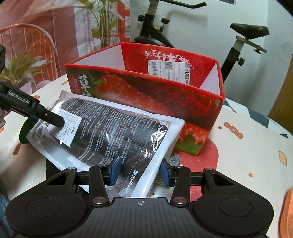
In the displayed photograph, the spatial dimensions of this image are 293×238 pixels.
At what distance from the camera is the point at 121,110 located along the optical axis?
0.638ft

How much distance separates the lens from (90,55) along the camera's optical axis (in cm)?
28.9

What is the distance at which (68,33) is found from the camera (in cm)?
41.1

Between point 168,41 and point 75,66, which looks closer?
point 75,66

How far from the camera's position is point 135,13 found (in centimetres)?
85.5

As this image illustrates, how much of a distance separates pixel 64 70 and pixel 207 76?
0.557 metres

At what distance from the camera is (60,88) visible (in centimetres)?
41.5

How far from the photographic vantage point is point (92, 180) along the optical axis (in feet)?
0.264

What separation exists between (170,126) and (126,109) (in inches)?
2.70

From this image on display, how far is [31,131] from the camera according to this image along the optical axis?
208 mm

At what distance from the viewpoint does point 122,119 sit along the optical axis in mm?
182

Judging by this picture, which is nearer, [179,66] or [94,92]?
[94,92]

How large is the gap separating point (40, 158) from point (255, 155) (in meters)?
0.464

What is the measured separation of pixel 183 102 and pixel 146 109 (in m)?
0.061

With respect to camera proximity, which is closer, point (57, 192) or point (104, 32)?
point (57, 192)

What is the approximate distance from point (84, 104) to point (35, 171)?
0.544ft

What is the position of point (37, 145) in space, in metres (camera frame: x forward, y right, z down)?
(0.197, -0.188, 0.033)

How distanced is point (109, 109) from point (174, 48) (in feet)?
0.861

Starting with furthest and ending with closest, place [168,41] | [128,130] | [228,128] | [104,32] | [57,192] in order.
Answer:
[168,41]
[104,32]
[228,128]
[128,130]
[57,192]

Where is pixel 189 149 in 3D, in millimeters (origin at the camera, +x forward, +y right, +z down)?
(229, 86, 39)

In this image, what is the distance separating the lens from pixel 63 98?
241mm

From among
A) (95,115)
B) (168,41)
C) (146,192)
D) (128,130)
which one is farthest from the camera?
(168,41)

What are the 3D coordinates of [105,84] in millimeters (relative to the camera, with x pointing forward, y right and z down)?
(218, -60, -74)
